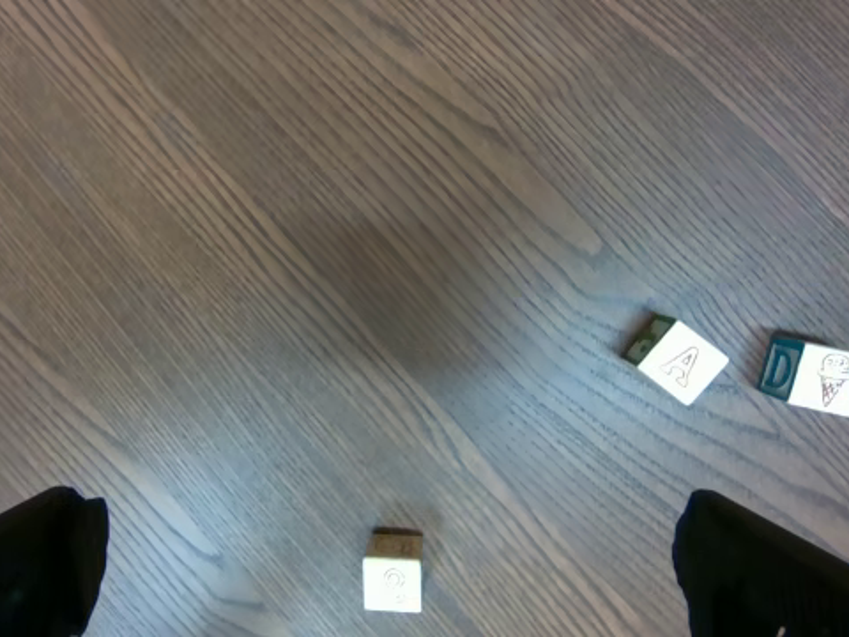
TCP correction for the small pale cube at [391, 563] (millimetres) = 13 to the right and 176 down
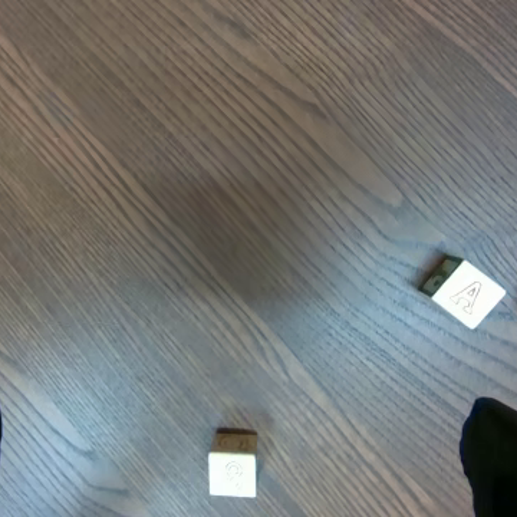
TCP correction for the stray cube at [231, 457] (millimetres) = 13 to the right and 175 down
